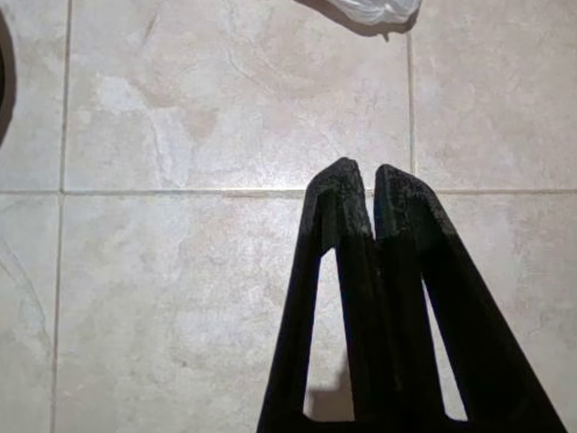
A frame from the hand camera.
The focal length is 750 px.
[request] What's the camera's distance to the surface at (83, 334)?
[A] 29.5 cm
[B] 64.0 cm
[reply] [B] 64.0 cm
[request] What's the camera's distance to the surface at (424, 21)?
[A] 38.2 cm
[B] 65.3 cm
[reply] [B] 65.3 cm
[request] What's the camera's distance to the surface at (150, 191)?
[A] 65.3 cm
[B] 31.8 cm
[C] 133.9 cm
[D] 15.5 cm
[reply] [A] 65.3 cm
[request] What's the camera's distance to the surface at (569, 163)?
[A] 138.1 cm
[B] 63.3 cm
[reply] [B] 63.3 cm
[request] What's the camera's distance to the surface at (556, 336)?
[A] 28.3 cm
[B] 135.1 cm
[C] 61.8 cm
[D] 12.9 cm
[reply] [C] 61.8 cm
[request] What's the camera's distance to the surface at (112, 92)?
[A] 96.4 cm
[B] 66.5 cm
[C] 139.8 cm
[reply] [B] 66.5 cm
